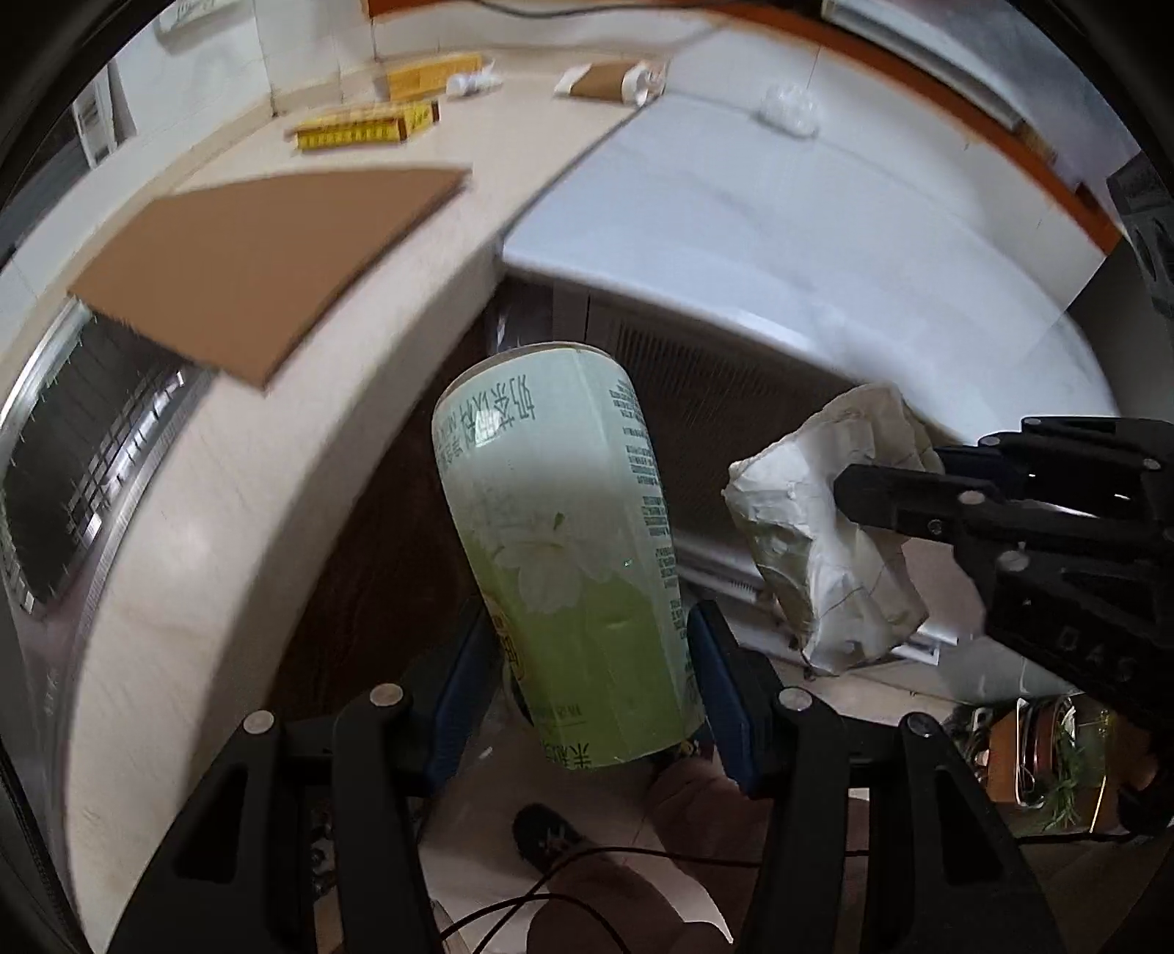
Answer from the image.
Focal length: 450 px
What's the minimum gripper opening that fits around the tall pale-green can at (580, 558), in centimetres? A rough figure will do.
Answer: Side to side, the width of the tall pale-green can at (580, 558) is about 4cm.
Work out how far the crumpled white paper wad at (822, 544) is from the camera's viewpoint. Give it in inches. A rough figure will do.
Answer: The distance from the camera to the crumpled white paper wad at (822, 544) is 4in.
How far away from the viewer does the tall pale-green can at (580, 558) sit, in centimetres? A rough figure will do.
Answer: From the viewpoint of this photo, the tall pale-green can at (580, 558) is 9cm away.
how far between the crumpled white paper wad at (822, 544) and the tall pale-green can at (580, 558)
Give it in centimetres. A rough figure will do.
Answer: The estimated distance from the tall pale-green can at (580, 558) to the crumpled white paper wad at (822, 544) is 6cm.
